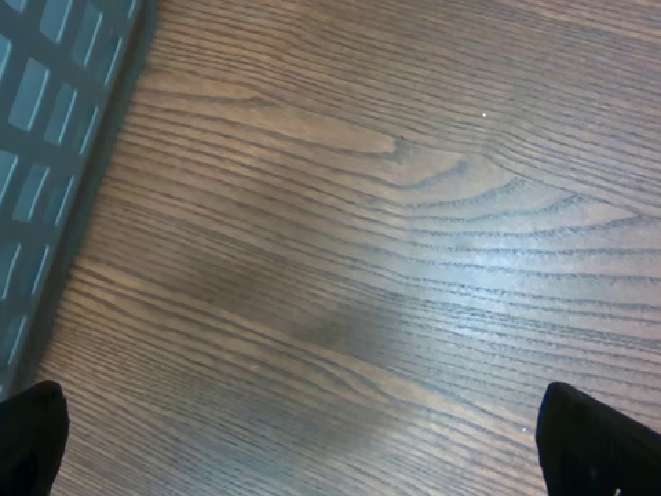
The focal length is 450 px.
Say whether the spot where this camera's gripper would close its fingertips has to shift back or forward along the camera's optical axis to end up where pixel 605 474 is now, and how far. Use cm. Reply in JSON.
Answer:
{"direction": "back", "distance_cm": 2.2}

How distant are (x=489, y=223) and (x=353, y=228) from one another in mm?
74

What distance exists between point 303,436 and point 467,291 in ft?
0.394

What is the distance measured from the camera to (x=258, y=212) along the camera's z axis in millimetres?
254

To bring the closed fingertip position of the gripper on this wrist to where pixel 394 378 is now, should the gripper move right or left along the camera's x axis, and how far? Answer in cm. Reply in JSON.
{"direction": "right", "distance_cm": 4.3}

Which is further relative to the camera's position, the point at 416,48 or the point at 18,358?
the point at 416,48

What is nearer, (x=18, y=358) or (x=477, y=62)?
(x=18, y=358)

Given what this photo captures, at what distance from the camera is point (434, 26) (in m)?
0.258

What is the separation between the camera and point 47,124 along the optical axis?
17.7 centimetres

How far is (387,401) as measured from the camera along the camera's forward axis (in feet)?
0.808

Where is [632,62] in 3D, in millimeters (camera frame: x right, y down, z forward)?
(163, -100, 254)

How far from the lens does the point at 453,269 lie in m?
0.249

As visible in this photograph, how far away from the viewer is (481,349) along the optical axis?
247mm

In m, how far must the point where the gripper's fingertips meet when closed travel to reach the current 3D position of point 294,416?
0.164

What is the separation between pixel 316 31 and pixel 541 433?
0.790 feet

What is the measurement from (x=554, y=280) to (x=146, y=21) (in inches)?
10.64

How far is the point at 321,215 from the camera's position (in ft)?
0.831

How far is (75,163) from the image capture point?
0.207 m

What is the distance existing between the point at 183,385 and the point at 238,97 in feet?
0.558

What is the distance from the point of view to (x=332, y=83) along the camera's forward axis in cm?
25.8

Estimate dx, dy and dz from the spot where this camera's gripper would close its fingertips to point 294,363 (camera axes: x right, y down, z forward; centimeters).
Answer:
(-1.2, 3.0, 15.4)

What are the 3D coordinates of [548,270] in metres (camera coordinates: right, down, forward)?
(0.116, 0.012, 0.248)

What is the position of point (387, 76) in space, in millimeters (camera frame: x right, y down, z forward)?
(32, -97, 257)

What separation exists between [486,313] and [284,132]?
0.493 ft
